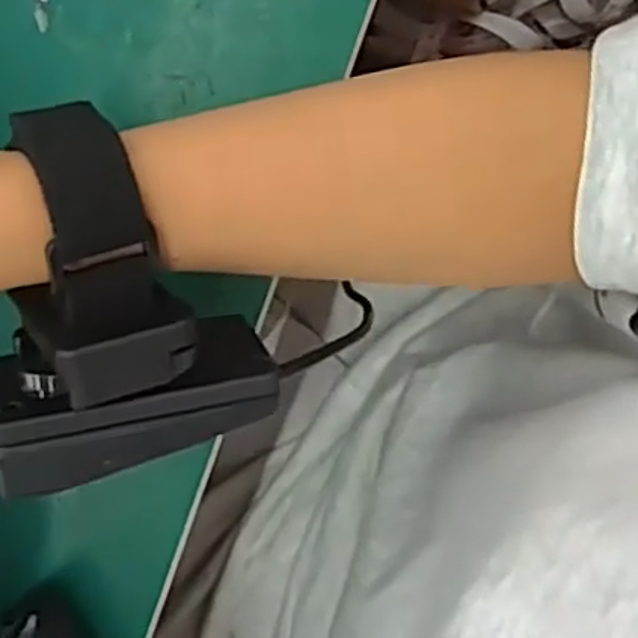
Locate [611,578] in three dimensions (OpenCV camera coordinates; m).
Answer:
(0.060, 0.052, 0.216)

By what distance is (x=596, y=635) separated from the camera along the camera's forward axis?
0.219 metres

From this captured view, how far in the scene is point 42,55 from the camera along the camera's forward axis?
271mm

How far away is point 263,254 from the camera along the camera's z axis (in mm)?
226

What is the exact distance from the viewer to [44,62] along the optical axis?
0.889 ft

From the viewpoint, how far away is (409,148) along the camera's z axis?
228 mm

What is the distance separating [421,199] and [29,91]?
0.131 metres

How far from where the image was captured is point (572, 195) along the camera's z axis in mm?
238

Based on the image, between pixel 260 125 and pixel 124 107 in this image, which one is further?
pixel 124 107

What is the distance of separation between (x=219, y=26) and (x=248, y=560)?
259 millimetres

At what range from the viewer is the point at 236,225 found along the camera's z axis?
0.723ft

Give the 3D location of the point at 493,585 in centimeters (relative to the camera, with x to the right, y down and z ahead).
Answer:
(4.0, 6.1, 24.2)

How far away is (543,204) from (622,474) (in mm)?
64

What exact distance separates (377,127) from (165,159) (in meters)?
0.054

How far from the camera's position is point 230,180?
0.711 feet

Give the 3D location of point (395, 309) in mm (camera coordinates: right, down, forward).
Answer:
(36, -7, 464)

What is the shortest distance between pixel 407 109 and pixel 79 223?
0.086m

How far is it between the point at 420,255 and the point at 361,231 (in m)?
0.017

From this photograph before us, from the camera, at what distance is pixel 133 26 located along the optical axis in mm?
269
